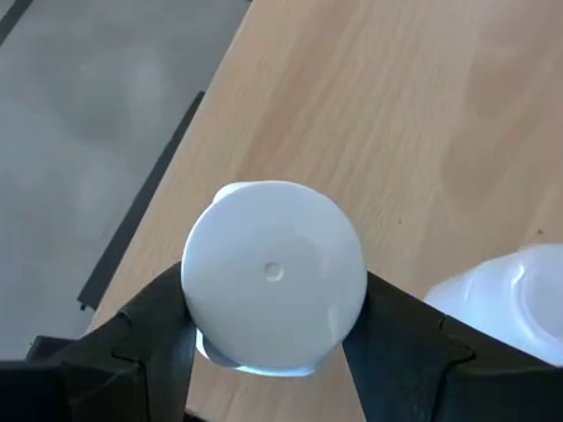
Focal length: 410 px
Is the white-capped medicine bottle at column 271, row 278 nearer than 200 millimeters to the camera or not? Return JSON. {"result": true}
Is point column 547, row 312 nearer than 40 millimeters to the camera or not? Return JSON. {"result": false}
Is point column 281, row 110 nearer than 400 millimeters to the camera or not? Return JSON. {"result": true}
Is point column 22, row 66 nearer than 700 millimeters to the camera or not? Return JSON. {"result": false}
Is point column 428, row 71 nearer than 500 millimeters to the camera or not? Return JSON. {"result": true}
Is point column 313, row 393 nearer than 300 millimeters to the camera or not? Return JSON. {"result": true}
